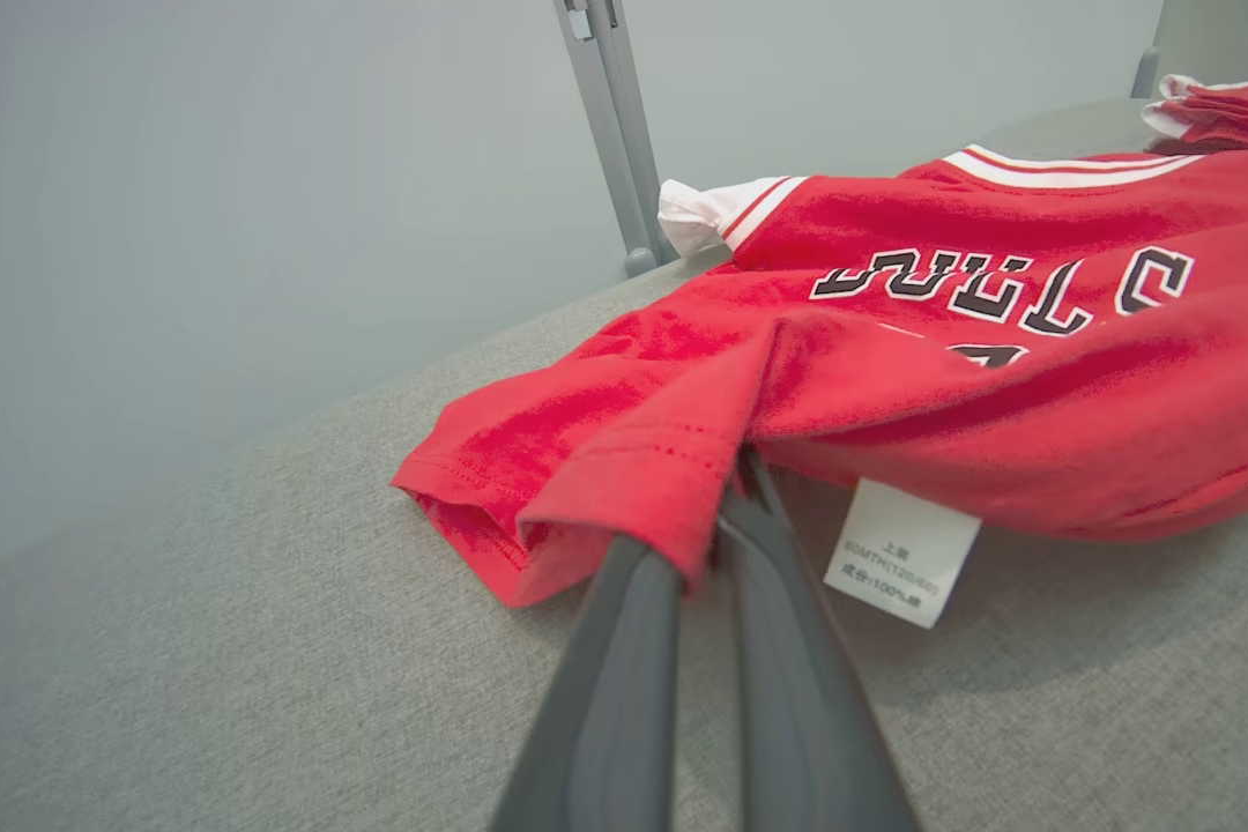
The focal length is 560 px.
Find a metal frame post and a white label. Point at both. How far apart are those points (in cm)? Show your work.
Metal frame post: pixel (613, 128), depth: about 58.6 cm
White label: pixel (900, 552), depth: about 12.4 cm
Offset in the image plane: about 33.5 cm
Depth offset = 58.6 - 12.4 = 46.2 cm
Straight-line distance = sqrt(offset in the image plane^2 + depth offset^2) = sqrt(33.5^2 + 46.2^2) = 57.1 cm
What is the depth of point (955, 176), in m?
0.296
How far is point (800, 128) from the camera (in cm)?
69.1
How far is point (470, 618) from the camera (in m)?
0.195
